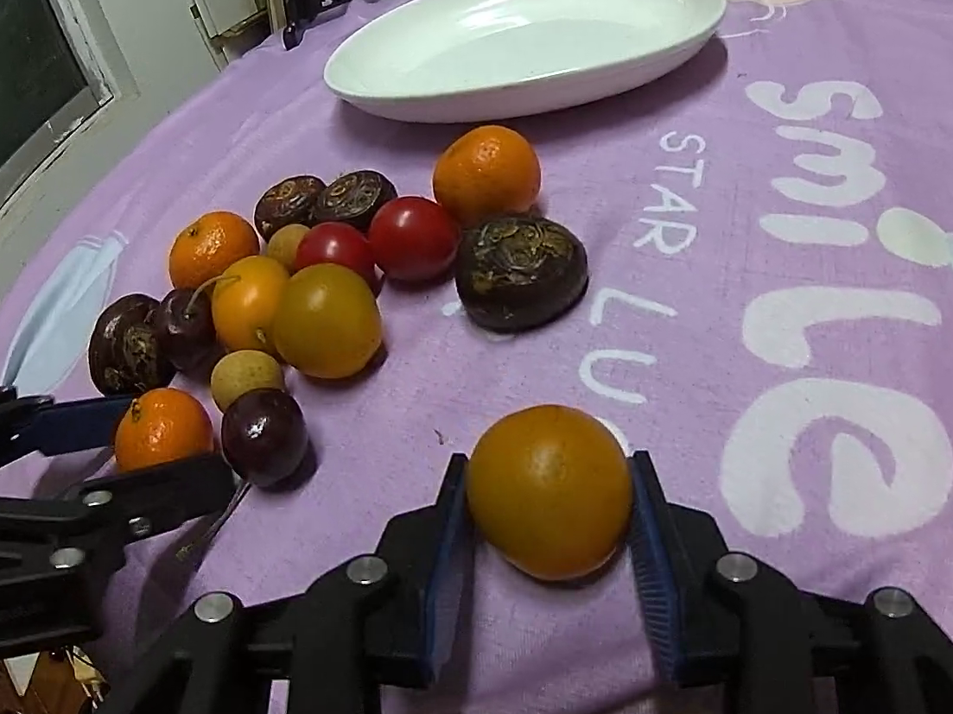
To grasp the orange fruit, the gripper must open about 3.4 cm.
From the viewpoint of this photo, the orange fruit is 9.7 cm away.
